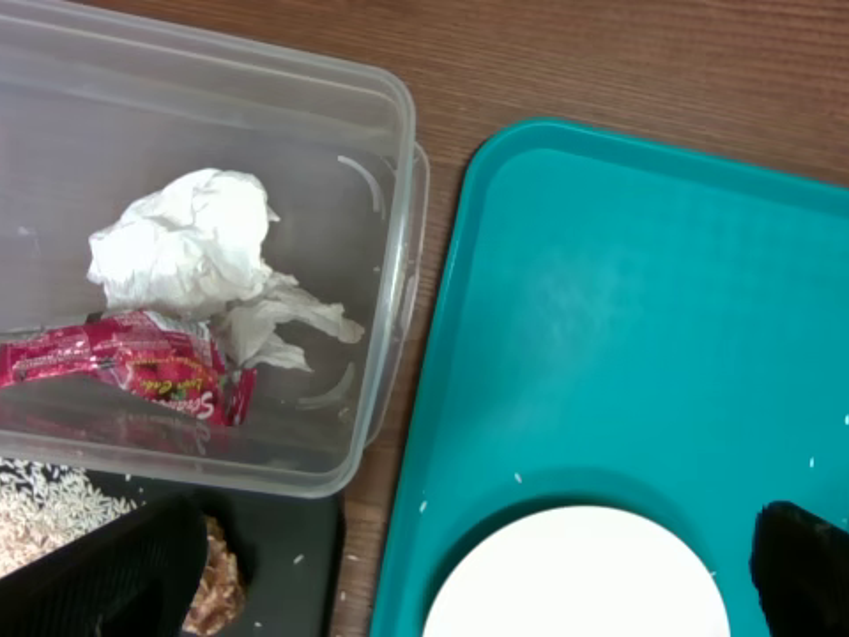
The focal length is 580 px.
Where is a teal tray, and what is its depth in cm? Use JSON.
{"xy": [674, 319], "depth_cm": 35.7}
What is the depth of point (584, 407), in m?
0.354
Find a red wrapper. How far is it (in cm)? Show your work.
Location: (115, 361)
Edge pixels: (3, 343), (256, 379)
Size in pixels = √((256 − 3)² + (379 − 343)²) = 256 px
Real size ≈ 12.7 cm
Depth = focal length × real size ÷ size in pixels = 580 × 12.7 ÷ 256 = 28.8 cm
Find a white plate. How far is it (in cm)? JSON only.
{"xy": [568, 575], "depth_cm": 35.3}
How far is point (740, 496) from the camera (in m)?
0.363
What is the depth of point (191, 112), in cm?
32.9
